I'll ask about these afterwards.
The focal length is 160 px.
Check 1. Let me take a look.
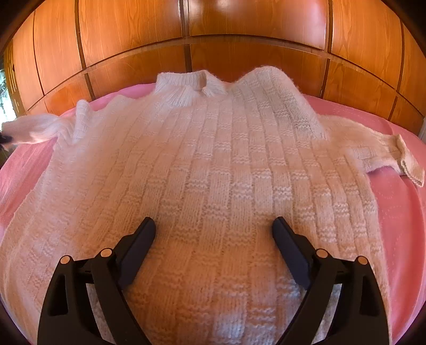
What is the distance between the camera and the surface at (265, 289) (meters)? That's 0.084 metres.
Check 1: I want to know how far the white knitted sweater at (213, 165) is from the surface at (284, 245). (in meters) Estimated: 0.099 metres.
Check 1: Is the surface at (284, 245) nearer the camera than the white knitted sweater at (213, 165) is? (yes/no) yes
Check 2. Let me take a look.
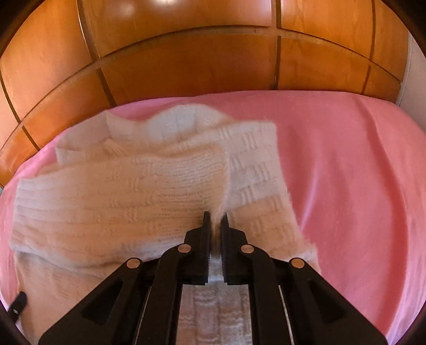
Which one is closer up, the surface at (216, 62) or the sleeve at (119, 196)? The sleeve at (119, 196) sits closer.
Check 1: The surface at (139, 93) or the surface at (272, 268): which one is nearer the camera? The surface at (272, 268), I think.
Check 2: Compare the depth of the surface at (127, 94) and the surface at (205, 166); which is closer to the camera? The surface at (205, 166), it seems.
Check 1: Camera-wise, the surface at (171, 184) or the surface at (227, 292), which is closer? It's the surface at (227, 292).
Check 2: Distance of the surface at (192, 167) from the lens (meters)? 0.144 metres from the camera.
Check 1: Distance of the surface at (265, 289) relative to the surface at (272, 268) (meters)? About 0.016 metres, straight-line.
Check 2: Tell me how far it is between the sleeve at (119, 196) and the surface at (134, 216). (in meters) About 0.027 metres.
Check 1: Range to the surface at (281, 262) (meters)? Looks like 0.095 metres.
